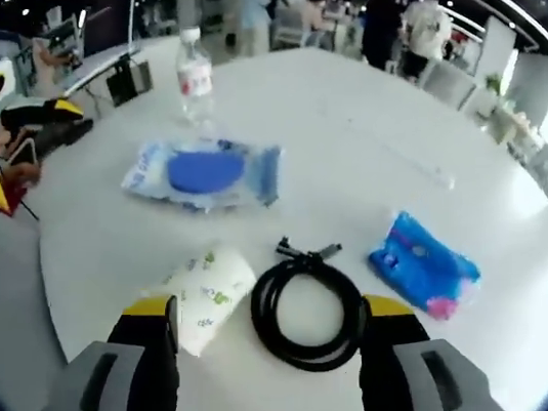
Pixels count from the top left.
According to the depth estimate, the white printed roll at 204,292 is 13.7 cm from the camera.
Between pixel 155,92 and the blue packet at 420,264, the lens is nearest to the blue packet at 420,264.
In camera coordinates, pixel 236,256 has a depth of 16.2 cm.
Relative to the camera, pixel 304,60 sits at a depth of 67.0 cm.
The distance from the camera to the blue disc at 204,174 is 26.6 cm.
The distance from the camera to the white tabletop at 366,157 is 31.9 cm.
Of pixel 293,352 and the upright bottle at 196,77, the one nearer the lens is pixel 293,352.
